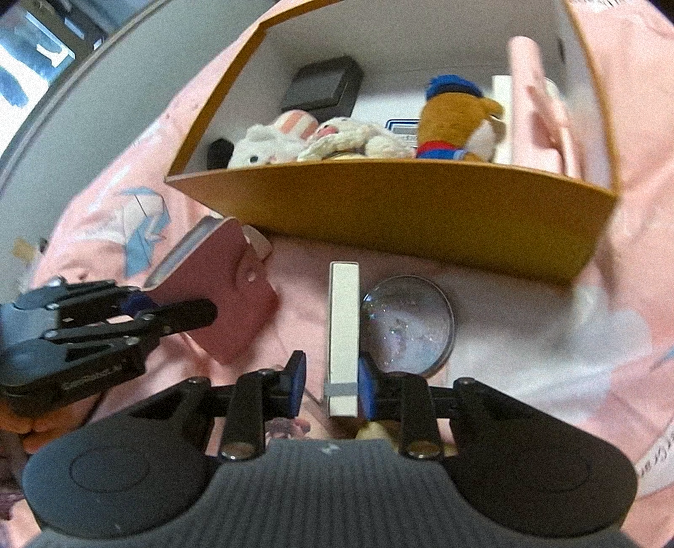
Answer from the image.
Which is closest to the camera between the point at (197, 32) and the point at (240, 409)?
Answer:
point at (240, 409)
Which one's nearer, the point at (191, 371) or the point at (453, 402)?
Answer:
point at (453, 402)
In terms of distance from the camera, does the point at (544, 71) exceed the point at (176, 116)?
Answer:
No
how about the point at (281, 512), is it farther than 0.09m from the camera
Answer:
No
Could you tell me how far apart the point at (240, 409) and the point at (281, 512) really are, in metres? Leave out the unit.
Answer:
0.036
